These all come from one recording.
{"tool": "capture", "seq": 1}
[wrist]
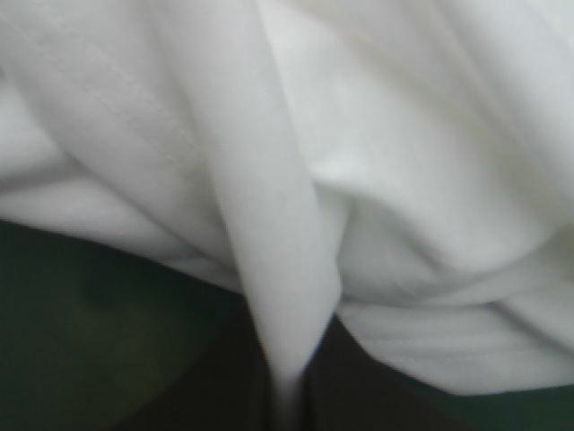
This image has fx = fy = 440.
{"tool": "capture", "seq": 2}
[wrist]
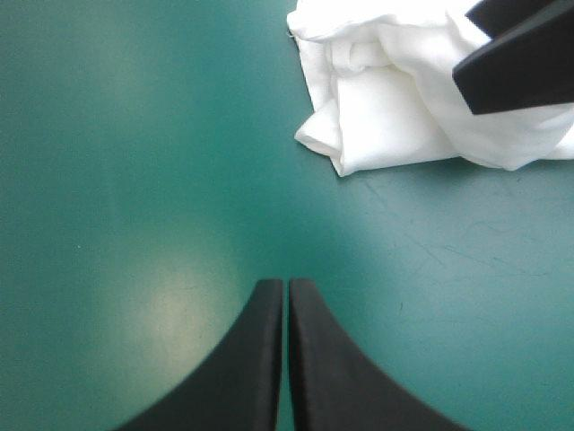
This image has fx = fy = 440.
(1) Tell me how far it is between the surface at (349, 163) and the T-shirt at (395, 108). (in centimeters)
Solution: around 5.5 centimeters
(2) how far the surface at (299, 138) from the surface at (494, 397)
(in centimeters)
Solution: around 22.2 centimeters
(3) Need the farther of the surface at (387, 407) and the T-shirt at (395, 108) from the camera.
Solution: the T-shirt at (395, 108)
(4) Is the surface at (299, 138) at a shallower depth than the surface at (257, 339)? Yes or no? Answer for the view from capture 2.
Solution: no
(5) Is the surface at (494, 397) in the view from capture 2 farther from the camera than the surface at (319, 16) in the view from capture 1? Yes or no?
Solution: yes
